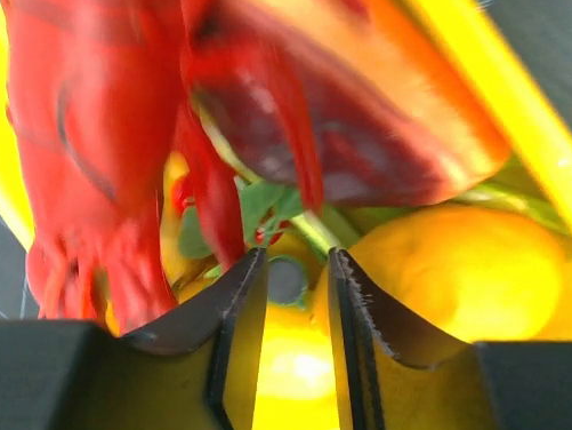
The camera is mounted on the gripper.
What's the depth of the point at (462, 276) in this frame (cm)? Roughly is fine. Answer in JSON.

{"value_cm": 14}

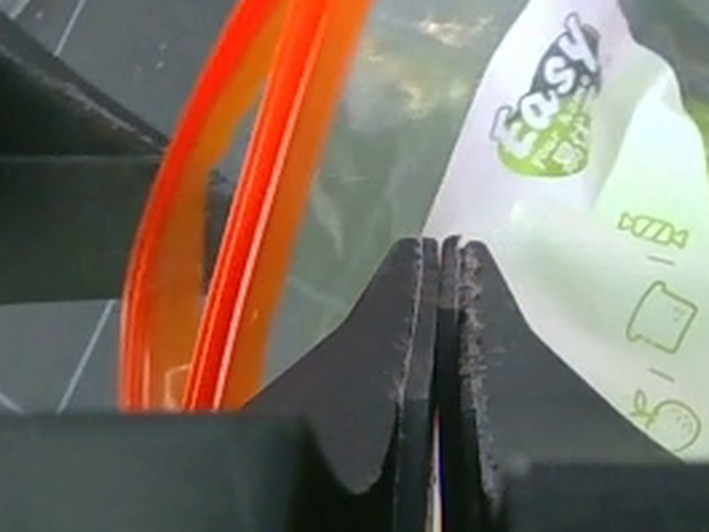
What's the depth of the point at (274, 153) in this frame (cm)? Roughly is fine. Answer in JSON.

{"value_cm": 13}

